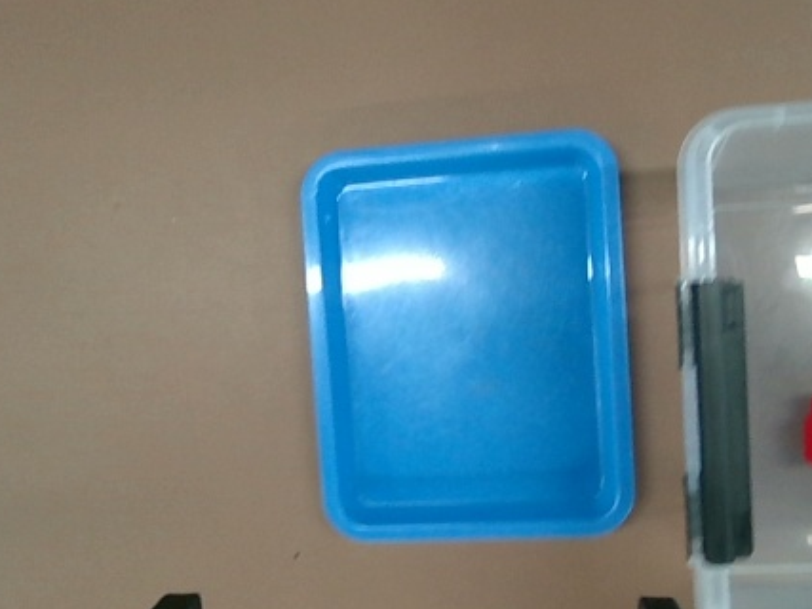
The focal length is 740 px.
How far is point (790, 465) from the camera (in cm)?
61.8
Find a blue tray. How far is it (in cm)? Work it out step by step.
Location: (466, 269)
Endpoints: (456, 141), (480, 536)
Apparent span = sqrt((480 - 456)**2 + (536 - 141)**2) = 396 px
True span ~ 33.1 cm
Depth = focal length * true span / apparent span = 740 * 33.1 / 396 = 61.9 cm
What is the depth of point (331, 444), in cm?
64.4
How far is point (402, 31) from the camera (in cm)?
63.0
